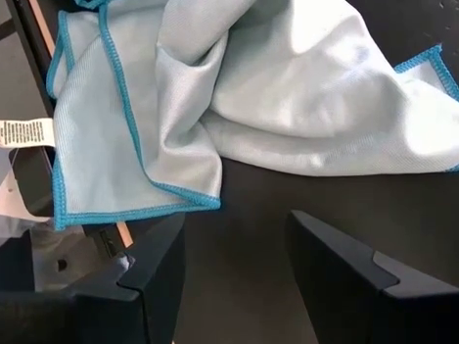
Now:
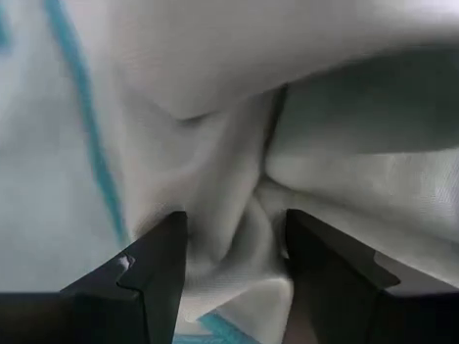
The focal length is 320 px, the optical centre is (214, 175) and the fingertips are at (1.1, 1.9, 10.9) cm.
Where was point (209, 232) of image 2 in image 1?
[180, 127]
